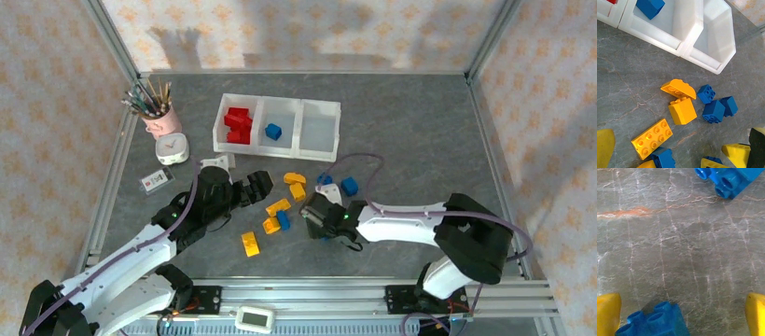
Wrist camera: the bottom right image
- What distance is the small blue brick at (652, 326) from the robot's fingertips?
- The gap is 2 cm.
